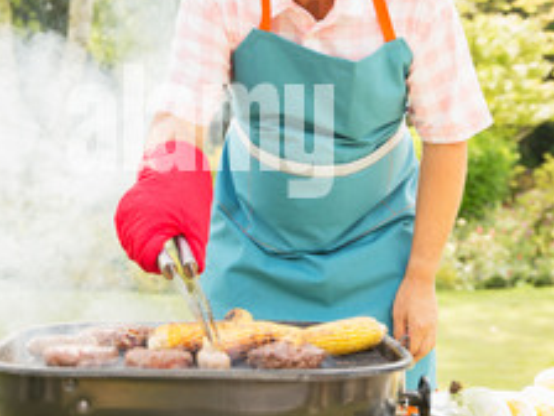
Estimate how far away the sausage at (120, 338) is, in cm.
180.2
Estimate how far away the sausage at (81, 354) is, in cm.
158.2
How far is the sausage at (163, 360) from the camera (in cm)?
156.7
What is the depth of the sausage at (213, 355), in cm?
155.9
